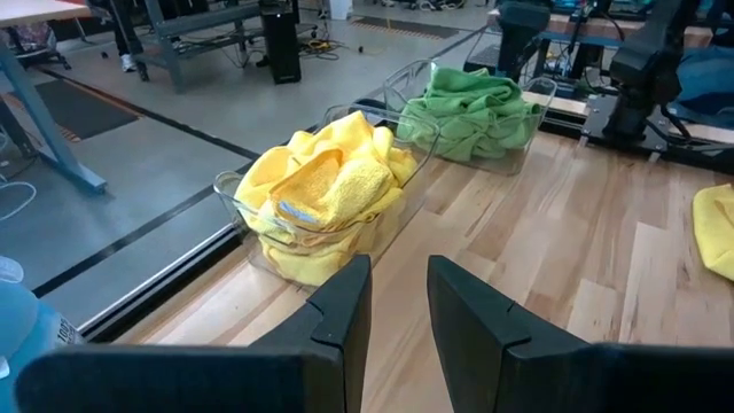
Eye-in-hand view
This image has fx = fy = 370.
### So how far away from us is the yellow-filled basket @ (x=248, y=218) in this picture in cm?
Approximately 36.6cm.

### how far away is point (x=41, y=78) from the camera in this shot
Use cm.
Around 362.2cm.

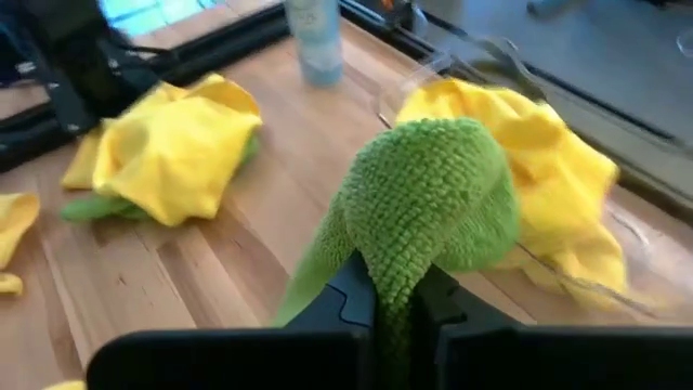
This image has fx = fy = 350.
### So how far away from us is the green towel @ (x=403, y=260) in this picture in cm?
Approximately 8.1cm.

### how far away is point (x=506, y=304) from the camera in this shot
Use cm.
Around 30.3cm.

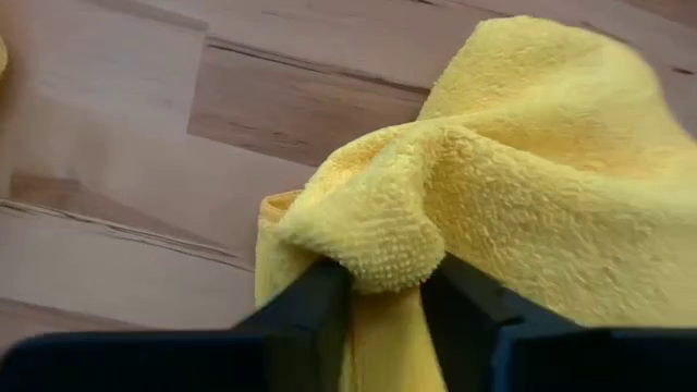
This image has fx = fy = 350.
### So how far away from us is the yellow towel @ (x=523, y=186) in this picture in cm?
Approximately 9.9cm.

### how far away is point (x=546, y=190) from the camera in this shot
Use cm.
Around 10.0cm.

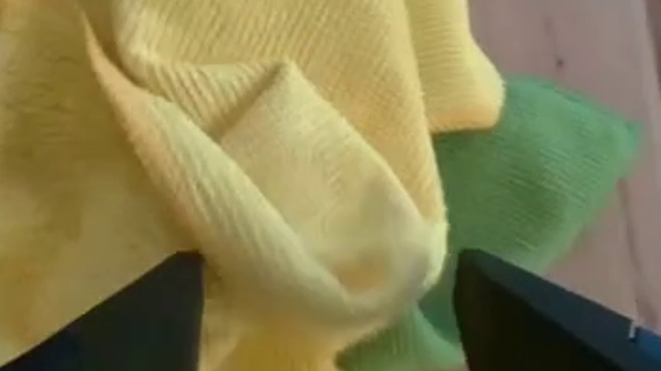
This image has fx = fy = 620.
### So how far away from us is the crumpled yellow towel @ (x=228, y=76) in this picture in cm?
Approximately 12.0cm.

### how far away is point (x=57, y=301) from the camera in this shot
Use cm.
Around 11.3cm.

